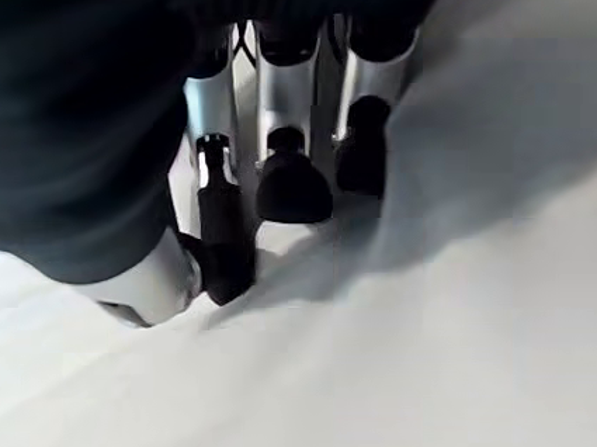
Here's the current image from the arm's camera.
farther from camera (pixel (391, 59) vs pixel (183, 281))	Pixel (391, 59).
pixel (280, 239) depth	16.1 cm.
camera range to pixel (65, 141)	5.9 cm.
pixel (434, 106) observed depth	15.8 cm.
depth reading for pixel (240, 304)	15.5 cm.
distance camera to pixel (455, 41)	16.5 cm.
